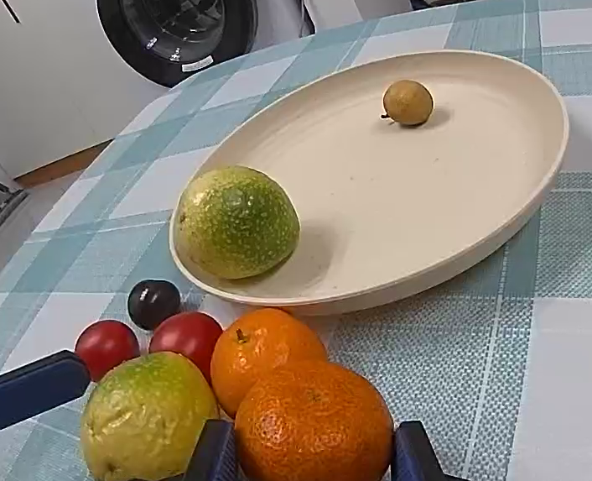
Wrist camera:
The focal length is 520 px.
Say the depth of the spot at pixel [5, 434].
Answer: From the viewpoint of this photo, the spot at pixel [5, 434] is 24 centimeters away.
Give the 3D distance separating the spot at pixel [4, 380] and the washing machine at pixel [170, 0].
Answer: The spot at pixel [4, 380] and the washing machine at pixel [170, 0] sit about 151 centimeters from each other.
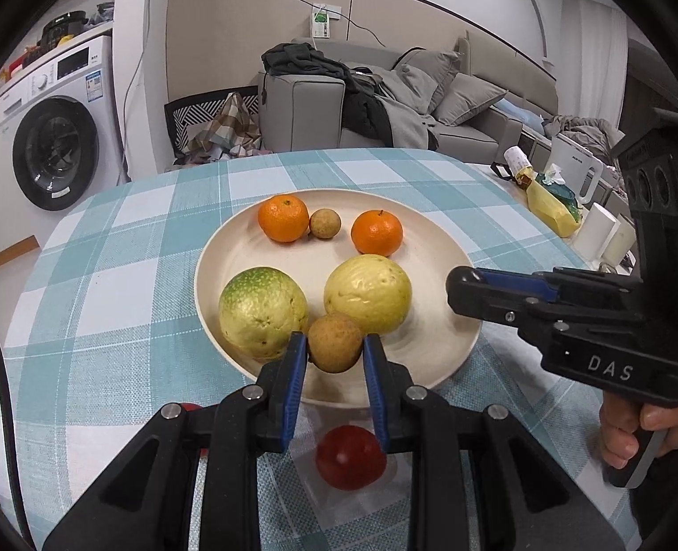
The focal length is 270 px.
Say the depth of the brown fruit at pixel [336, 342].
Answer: From the viewpoint of this photo, the brown fruit at pixel [336, 342] is 11 centimeters away.
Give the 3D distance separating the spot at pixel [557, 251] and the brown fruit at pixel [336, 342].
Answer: The spot at pixel [557, 251] and the brown fruit at pixel [336, 342] sit about 34 centimeters from each other.
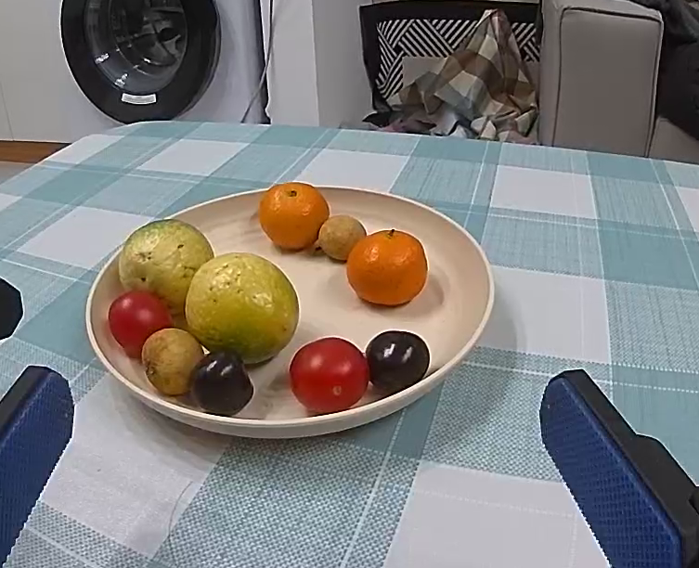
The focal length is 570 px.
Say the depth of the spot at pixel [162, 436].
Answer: From the viewpoint of this photo, the spot at pixel [162, 436] is 22 centimeters away.
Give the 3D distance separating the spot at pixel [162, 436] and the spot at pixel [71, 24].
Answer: The spot at pixel [162, 436] and the spot at pixel [71, 24] sit about 137 centimeters from each other.
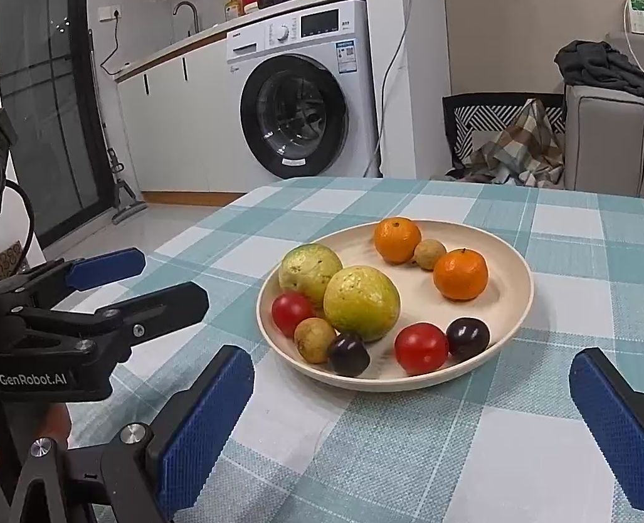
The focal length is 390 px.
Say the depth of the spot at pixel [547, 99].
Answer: From the viewpoint of this photo, the spot at pixel [547, 99] is 127 centimeters away.
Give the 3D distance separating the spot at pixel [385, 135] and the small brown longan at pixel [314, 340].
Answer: The spot at pixel [385, 135] and the small brown longan at pixel [314, 340] sit about 114 centimeters from each other.
